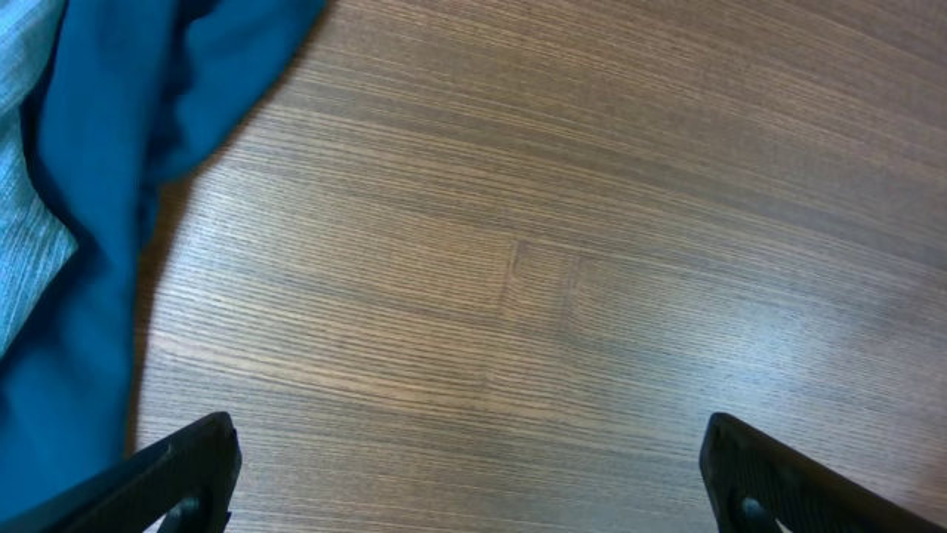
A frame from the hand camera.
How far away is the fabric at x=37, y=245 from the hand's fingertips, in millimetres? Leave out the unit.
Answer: 195
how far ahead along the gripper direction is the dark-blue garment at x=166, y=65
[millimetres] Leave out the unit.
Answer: 156
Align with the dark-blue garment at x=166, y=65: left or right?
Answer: left
